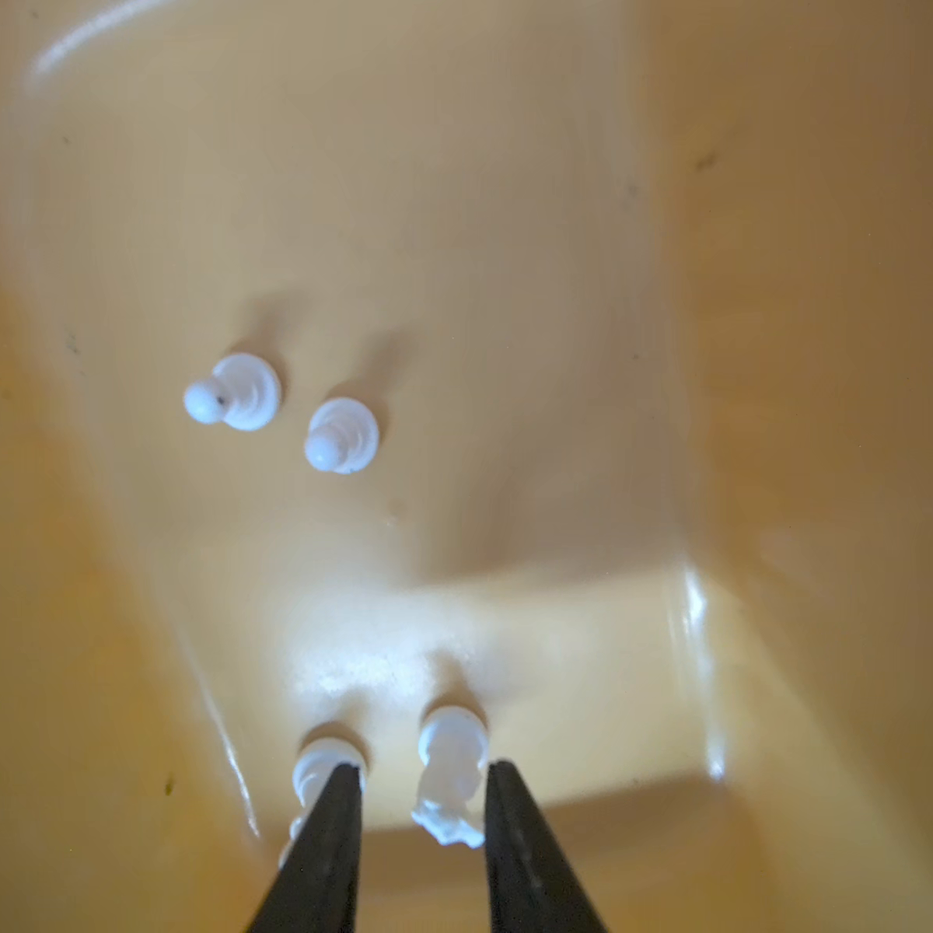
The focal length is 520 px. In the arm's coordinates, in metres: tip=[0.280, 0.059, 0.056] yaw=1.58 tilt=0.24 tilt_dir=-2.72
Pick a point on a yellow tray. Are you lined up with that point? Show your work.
Yellow tray: pixel (822, 323)
Going straight down, the gripper lands at: (432, 661)
Error right in the image ≈ 0.060 m
Error up in the image ≈ 0.075 m
Image right, in the arm's axes = (cos(yaw), sin(yaw)) = (cos(1.58), sin(1.58)) = (-0.009, 1.000)
Image up, in the arm's axes = (-sin(yaw), cos(yaw)) = (-1.000, -0.009)
Move = error right * image right + error up * image up = 0.060 * (-0.009, 1.000) + 0.075 * (-1.000, -0.009) = (-0.076, 0.059) m
New position = tip + move = (0.280, 0.059) + (-0.076, 0.059) = (0.204, 0.118) m
Distance to move = sqrt((-0.076)^2 + 0.059^2) = 0.096 m
Lined up (within 0.02 m)? 0.096 >= 0.02, so no
